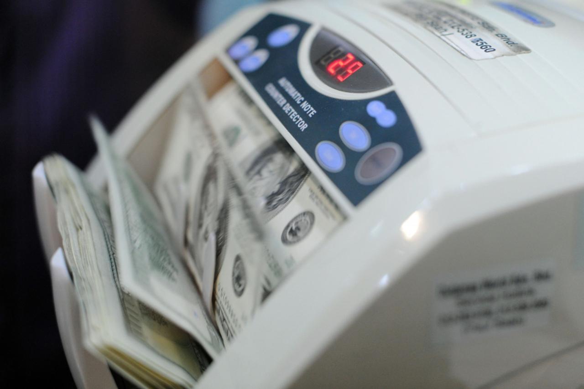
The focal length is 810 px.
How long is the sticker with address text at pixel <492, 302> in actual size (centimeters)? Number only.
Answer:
5
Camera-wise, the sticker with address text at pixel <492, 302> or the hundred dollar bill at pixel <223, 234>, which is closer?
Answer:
sticker with address text
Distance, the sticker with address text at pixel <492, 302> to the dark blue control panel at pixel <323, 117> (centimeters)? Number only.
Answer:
12
